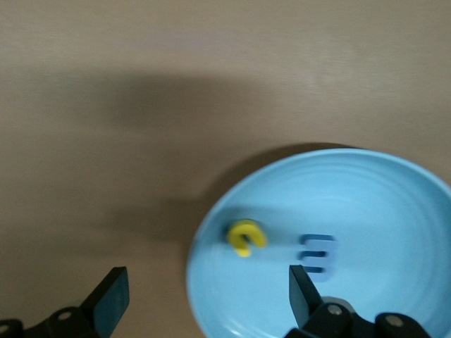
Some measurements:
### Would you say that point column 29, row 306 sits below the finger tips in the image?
yes

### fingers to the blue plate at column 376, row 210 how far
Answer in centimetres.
12.5

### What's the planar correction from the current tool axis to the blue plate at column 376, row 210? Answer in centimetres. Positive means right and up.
[11.8, 2.7]

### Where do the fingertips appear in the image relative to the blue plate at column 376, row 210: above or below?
below

